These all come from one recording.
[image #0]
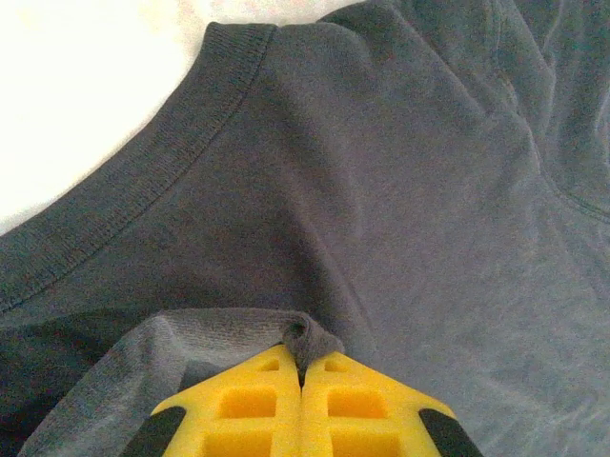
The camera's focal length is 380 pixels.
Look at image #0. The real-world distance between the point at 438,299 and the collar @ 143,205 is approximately 19 cm.
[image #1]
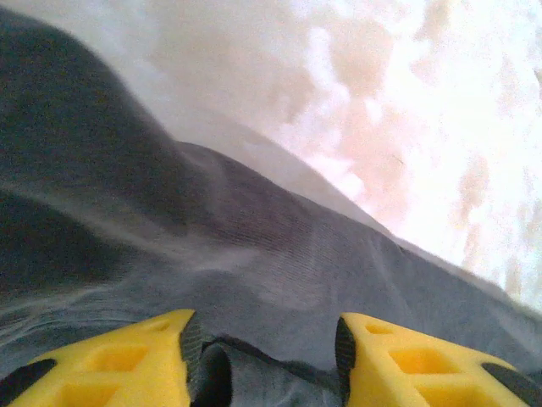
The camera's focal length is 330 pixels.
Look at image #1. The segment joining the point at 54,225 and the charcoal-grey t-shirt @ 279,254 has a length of 8 cm.
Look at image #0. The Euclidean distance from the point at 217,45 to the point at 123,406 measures 15 cm.
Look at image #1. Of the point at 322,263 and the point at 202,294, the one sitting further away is the point at 322,263.
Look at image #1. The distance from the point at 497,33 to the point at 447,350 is 22 cm.
